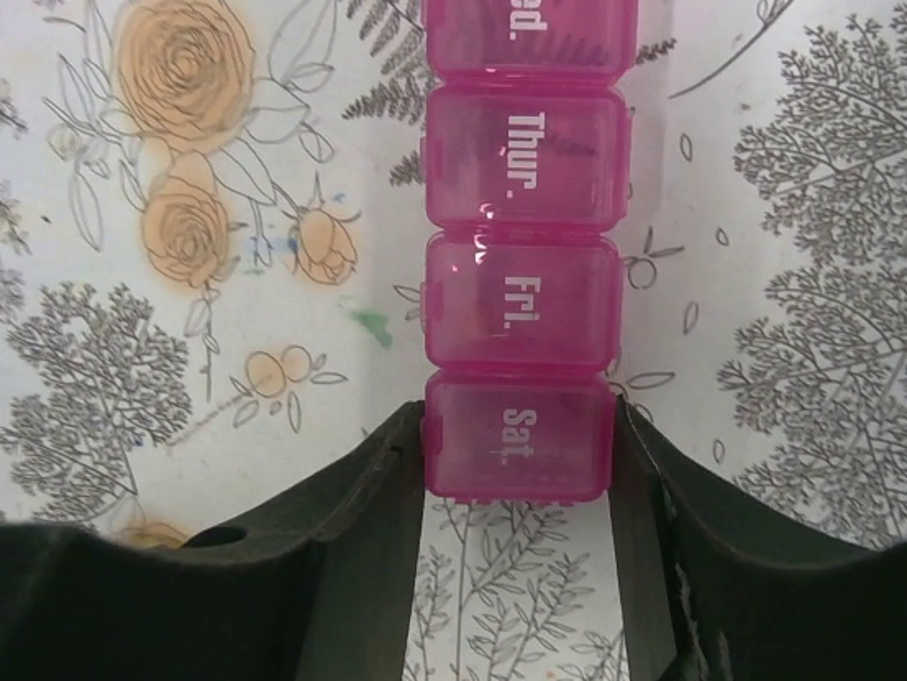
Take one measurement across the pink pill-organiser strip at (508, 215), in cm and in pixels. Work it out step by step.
Physical size ≈ 3.9 cm
Edge pixels: (426, 213), (620, 219)
Size in the image = √((620 − 426)² + (219 − 213)²) = 194 px
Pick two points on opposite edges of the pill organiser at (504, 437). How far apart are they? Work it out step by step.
Physical size ≈ 2.5 cm
Edge pixels: (514, 499), (520, 378)
Size in the image = √((520 − 514)² + (499 − 378)²) = 121 px
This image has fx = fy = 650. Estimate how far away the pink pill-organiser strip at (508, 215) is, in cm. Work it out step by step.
Distance = focal length × physical size ÷ size in the image = 650 × 3.9 ÷ 194 = 13.1 cm
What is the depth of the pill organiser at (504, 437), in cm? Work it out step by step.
Distance = focal length × physical size ÷ size in the image = 650 × 2.5 ÷ 121 = 13.4 cm
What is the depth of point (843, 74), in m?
0.134
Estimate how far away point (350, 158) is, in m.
0.157
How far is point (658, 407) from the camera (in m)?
0.154
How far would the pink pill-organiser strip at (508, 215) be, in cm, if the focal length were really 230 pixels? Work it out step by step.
Distance = focal length × physical size ÷ size in the image = 230 × 3.9 ÷ 194 = 4.6 cm
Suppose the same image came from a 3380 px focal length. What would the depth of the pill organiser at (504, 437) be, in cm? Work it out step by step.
Distance = focal length × physical size ÷ size in the image = 3380 × 2.5 ÷ 121 = 69.8 cm
